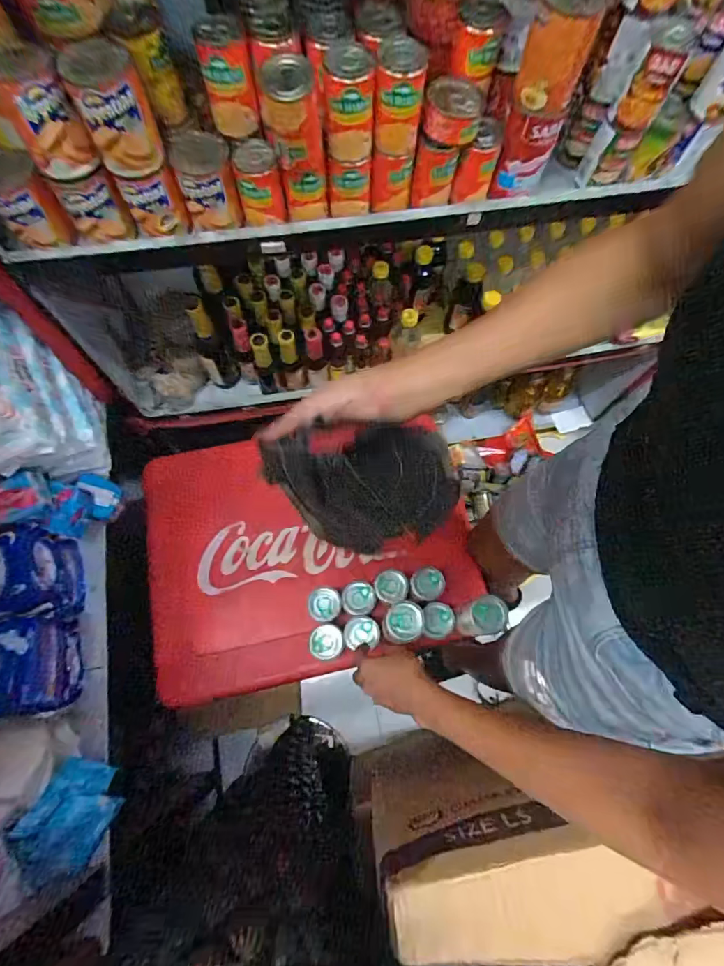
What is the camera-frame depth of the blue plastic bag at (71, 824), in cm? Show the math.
Edge pixels: (114, 767), (22, 880)
True span parallel to the image plane ≈ 18.1 cm
Span in pixels = √((114 - 22)² + (880 - 767)²) = 146 px
Focal length ≈ 450 px
Distance = focal length · true span / span in pixels = 450 · 18.1 / 146 = 55.8 cm
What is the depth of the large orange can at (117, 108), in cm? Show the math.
Edge pixels: (81, 41), (145, 177)
True span parallel to the image plane ≈ 15.3 cm
Span in pixels = √((145 - 81)² + (177 - 41)²) = 150 px
Distance = focal length · true span / span in pixels = 450 · 15.3 / 150 = 45.9 cm
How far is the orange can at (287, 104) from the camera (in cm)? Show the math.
Edge pixels: (284, 53), (298, 168)
True span parallel to the image plane ≈ 12.1 cm
Span in pixels = √((298 - 284)² + (168 - 53)²) = 116 px
Distance = focal length · true span / span in pixels = 450 · 12.1 / 116 = 46.9 cm
